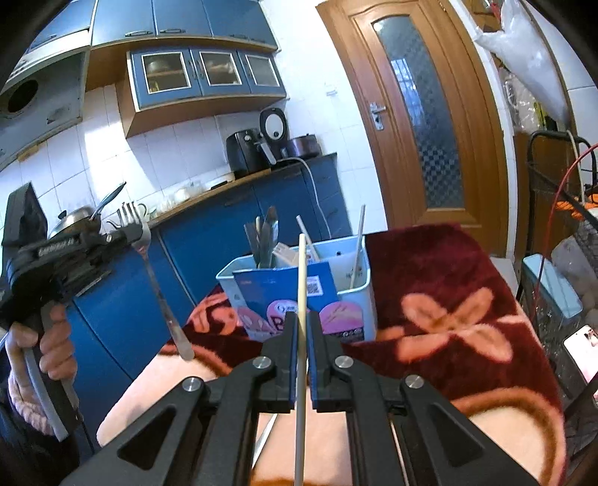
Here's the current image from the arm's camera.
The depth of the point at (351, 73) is 1043 mm.
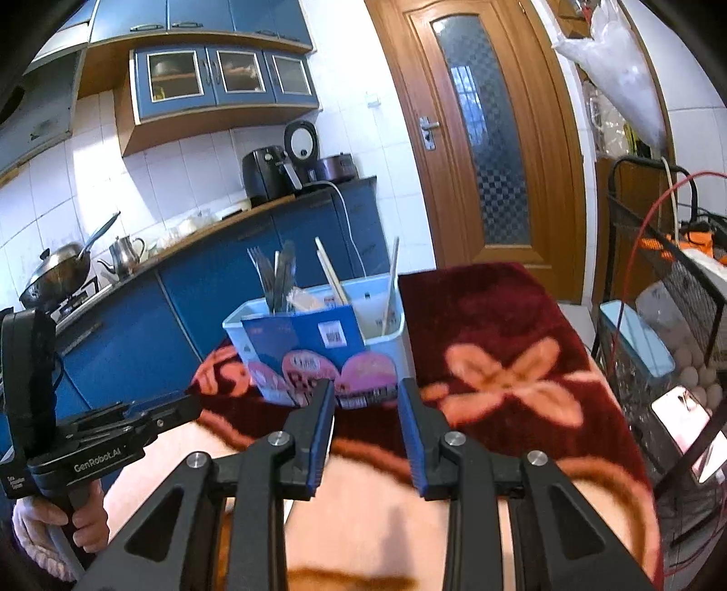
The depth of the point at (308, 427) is 87 mm.
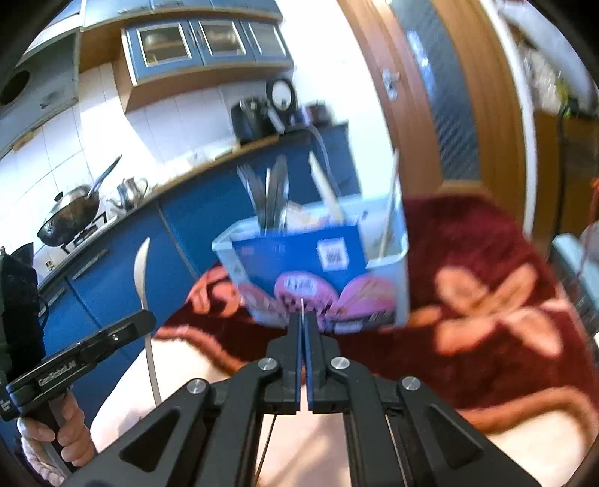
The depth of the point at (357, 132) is 1291 mm.
